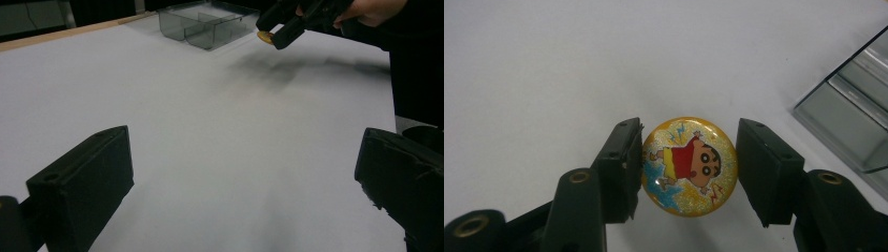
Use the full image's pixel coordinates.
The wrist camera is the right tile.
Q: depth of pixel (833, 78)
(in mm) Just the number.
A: 191
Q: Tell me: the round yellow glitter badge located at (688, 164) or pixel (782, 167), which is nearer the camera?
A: pixel (782, 167)
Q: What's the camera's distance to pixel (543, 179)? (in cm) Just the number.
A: 14.4
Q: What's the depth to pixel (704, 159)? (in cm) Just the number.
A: 8.7
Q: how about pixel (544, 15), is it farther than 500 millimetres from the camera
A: no
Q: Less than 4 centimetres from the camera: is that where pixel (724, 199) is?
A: no
